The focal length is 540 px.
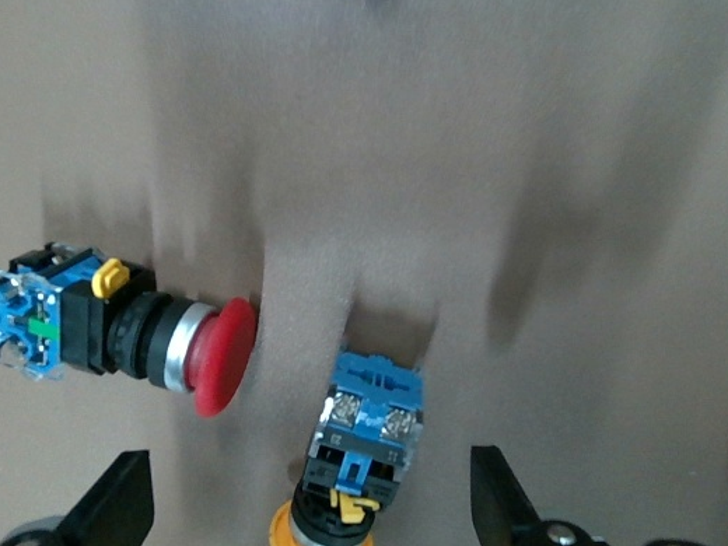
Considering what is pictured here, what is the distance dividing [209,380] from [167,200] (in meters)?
0.06

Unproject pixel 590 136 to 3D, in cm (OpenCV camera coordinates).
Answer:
(6.4, -3.9, 15.4)

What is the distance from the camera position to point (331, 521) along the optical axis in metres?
0.18

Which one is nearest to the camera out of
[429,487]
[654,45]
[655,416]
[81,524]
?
[81,524]

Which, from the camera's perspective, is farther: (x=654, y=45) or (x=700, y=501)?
(x=700, y=501)

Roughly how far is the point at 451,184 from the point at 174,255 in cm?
9.4

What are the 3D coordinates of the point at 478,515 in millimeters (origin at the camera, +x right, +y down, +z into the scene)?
(30, 63, 143)

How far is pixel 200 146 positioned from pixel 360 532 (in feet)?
0.44

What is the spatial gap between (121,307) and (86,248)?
1.21 inches

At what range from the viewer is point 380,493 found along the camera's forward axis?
168 mm

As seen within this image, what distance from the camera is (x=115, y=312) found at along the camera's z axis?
16.2cm

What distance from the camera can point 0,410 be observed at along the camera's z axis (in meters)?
0.22

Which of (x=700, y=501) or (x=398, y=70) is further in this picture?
(x=700, y=501)

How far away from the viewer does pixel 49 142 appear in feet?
0.56

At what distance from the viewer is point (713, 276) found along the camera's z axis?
0.543ft

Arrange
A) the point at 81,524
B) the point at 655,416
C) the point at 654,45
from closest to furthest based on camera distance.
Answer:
the point at 81,524 < the point at 654,45 < the point at 655,416

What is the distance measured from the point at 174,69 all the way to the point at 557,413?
16.8 centimetres

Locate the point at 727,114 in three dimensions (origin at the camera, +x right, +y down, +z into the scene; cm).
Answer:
(9.9, -4.3, 14.8)

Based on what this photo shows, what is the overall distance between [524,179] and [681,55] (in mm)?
51

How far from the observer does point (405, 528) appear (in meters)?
0.22

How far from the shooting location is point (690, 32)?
0.464 feet

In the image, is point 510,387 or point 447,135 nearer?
point 447,135

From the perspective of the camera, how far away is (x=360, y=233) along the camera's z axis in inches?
6.75
